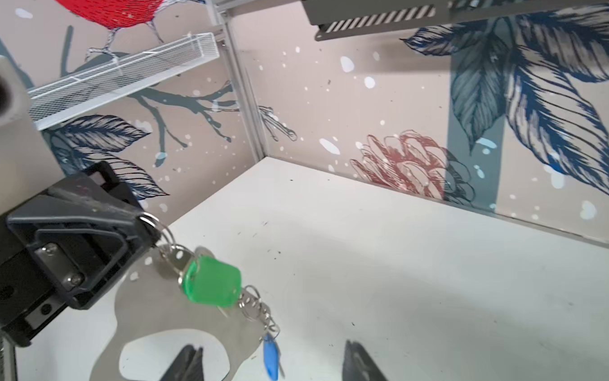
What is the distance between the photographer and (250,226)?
67.0 cm

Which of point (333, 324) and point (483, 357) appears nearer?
point (483, 357)

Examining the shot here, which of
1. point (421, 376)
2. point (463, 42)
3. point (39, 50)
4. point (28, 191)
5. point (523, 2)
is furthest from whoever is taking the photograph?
point (39, 50)

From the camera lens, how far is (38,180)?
175 mm

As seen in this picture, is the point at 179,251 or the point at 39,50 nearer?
the point at 179,251

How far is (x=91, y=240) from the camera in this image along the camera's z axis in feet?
0.54

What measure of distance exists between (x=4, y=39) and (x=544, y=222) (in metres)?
0.99

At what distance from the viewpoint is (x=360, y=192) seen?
68.9 cm

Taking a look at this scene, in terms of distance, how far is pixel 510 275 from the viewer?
462mm

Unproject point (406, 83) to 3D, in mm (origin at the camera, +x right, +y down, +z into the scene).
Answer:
(186, -187, 586)

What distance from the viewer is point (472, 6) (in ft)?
1.10

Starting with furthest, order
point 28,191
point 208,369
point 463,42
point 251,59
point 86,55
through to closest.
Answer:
point 251,59
point 86,55
point 463,42
point 208,369
point 28,191

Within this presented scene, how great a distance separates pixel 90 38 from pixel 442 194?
0.79m

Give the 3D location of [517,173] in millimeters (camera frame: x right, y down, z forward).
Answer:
(345, -27, 539)

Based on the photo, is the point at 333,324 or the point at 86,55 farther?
the point at 86,55

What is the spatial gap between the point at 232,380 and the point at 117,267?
1.055ft

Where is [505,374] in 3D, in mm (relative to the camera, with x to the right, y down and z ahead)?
(218, 190, 364)

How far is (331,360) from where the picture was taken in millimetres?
407

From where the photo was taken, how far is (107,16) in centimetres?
60.5

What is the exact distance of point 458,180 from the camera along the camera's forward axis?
608mm

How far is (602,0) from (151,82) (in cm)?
69.0

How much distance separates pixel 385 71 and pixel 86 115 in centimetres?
63.8

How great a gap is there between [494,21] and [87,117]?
2.524 ft
